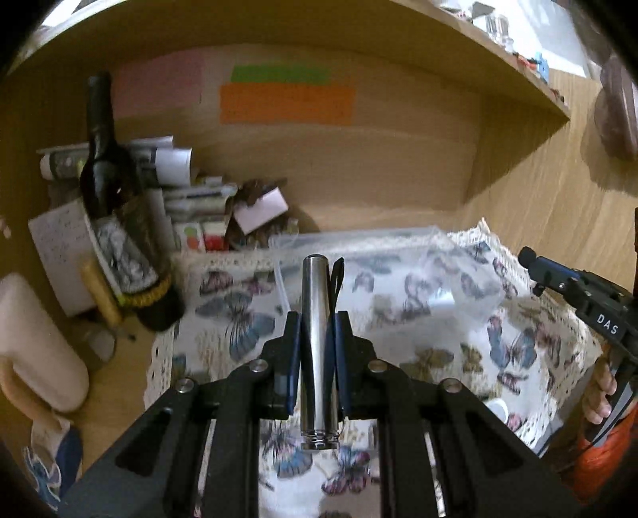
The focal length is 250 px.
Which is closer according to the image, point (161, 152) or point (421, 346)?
point (161, 152)

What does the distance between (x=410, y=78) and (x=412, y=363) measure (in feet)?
1.440

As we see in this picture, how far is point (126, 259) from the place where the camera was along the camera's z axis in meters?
0.181

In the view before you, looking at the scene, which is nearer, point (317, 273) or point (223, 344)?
point (317, 273)

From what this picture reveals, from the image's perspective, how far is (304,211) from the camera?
16.84 inches

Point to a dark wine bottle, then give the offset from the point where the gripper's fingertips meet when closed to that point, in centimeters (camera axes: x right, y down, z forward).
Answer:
[115,207], offset (-17.8, -7.8, 2.5)

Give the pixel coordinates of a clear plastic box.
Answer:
(359, 242)

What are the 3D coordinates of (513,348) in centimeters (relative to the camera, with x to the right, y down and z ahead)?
(27.3, 12.9, 24.5)

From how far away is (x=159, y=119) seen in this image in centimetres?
26.3

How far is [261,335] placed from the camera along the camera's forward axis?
9.98 inches

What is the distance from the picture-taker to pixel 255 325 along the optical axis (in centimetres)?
26.3

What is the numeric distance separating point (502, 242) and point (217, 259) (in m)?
0.529

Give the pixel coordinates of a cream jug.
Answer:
(32, 338)

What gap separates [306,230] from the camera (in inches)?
17.64

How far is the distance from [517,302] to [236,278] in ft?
1.515

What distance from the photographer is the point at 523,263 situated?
0.163 m

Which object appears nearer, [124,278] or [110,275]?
[124,278]

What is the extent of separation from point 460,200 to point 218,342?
0.569 m

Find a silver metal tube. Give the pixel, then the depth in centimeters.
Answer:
(317,318), 11.2 centimeters

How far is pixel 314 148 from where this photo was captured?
1.204 feet

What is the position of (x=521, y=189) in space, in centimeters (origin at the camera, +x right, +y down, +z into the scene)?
(39.3, -13.3, 33.9)

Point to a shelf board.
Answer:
(498, 52)

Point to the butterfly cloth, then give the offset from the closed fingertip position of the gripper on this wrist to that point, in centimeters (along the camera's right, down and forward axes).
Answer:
(223, 318), offset (-11.1, 3.7, 13.1)
